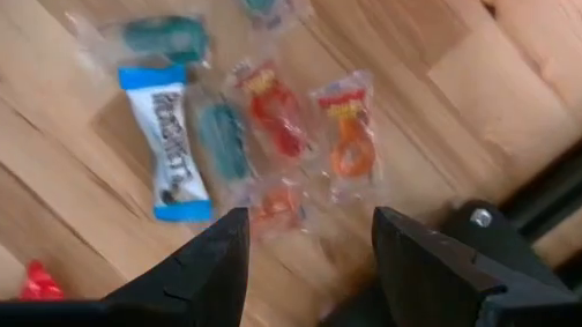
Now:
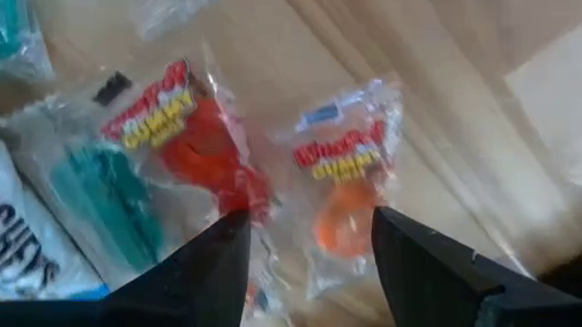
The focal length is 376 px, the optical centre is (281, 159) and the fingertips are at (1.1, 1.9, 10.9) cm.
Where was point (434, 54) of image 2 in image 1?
[387, 62]
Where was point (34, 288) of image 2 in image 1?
[180, 178]
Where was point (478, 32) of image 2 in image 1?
[407, 51]
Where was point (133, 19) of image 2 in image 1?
[251, 42]
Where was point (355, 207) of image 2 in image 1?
[351, 142]
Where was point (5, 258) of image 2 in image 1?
[176, 151]
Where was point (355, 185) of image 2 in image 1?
[350, 122]
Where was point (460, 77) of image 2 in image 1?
[402, 74]
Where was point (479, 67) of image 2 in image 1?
[410, 68]
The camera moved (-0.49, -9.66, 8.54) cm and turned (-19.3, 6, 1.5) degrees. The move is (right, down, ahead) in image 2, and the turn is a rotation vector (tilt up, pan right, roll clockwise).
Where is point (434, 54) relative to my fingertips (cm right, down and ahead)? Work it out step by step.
In image 1: (387, 62)
Lens distortion: small
With the camera's turn undone = (387, 62) rotated by (19.3, -6, -1.5) degrees = (354, -90)
Disparity in y = -90 - 54 = -144 px
Pixels from centre = -90 - 159 = -249 px
Depth = (focal length * move down - pixels from centre * move ahead) / disparity = (376 * (-9.66) - (-249) * 8.54) / (-144) = (-3632.16 - (-2126.46)) / (-144) = -1505.7 / (-144) = 10.5 cm
Right of the camera = (x - centre x) * depth / focal length = (434 - 281) * 10.5 / 376 = 4.3 cm
Down from the camera = (y - centre y) * depth / focal length = (54 - 159) * 10.5 / 376 = -2.9 cm
Offset = (right, down, depth) - fingertips = (4.3, -2.9, 10.5) - (1.1, 1.9, 10.9) = (3.2, -4.8, -0.4) cm
Between the fingers? no
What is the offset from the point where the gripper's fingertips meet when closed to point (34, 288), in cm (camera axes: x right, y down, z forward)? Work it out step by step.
In image 1: (180, 178)
Lens distortion: small
With the camera's turn undone = (180, 178) rotated by (19.3, -6, -1.5) degrees = (130, 50)
Disparity in y = 50 - 288 = -238 px
Pixels from centre = 50 - 159 = -109 px
Depth = (focal length * move down - pixels from centre * move ahead) / disparity = (376 * (-9.66) - (-109) * 8.54) / (-238) = (-3632.16 - (-930.86)) / (-238) = -2701.3 / (-238) = 11.4 cm
Right of the camera = (x - centre x) * depth / focal length = (34 - 281) * 11.4 / 376 = -7.5 cm
Down from the camera = (y - centre y) * depth / focal length = (288 - 159) * 11.4 / 376 = 3.9 cm
Offset = (right, down, depth) - fingertips = (-7.5, 3.9, 11.4) - (1.1, 1.9, 10.9) = (-8.6, 2.0, 0.5) cm
Between the fingers? no
